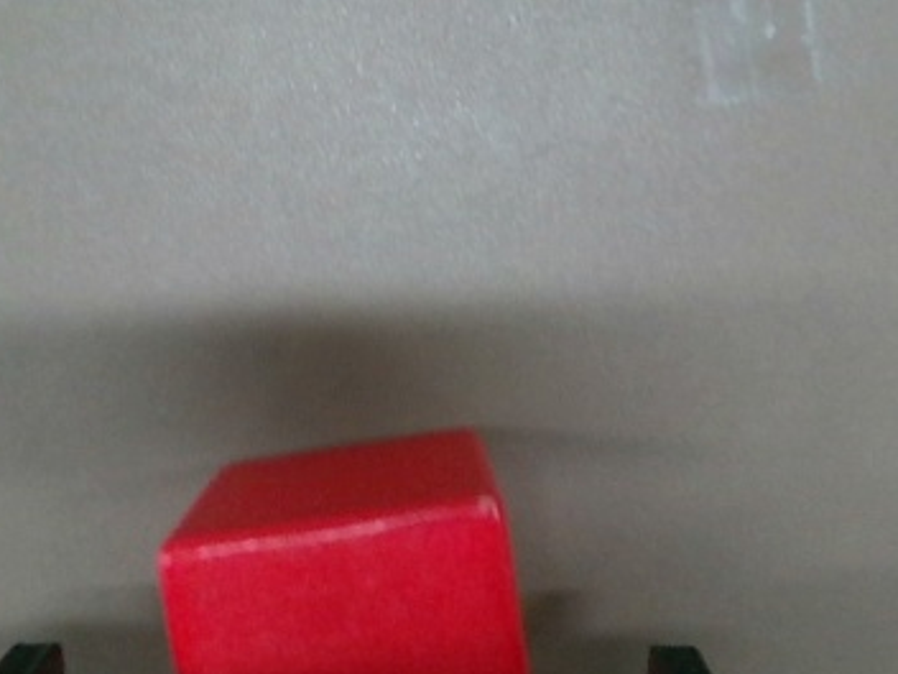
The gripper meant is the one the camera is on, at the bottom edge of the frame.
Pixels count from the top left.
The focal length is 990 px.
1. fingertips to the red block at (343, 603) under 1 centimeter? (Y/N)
N
